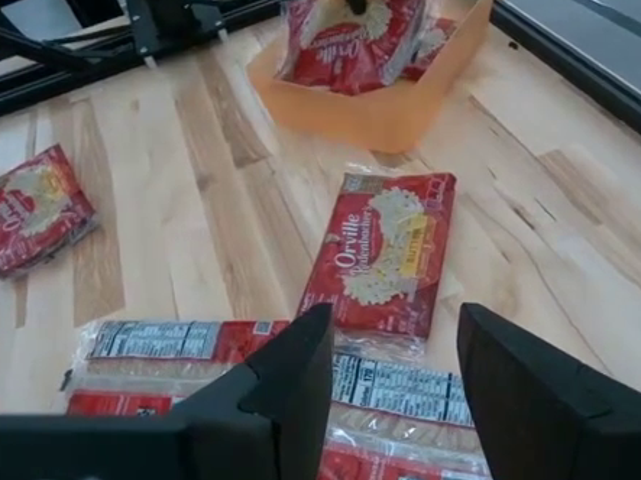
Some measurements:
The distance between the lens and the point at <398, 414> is 30.9 centimetres.
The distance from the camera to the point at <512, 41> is 54.4 centimetres.
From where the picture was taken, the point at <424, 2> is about 45.1 centimetres away.
